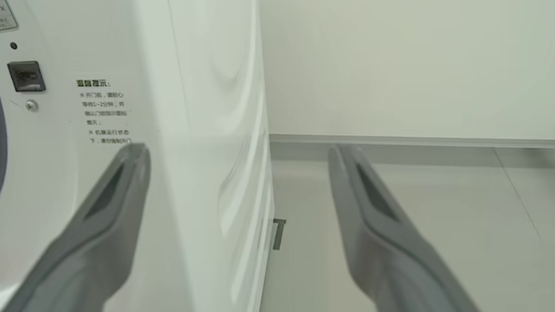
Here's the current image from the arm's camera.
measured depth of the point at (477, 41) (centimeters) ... 87
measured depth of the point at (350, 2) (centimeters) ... 85
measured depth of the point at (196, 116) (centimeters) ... 36
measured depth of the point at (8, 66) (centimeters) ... 29
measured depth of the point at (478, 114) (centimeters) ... 93
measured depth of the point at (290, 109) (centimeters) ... 97
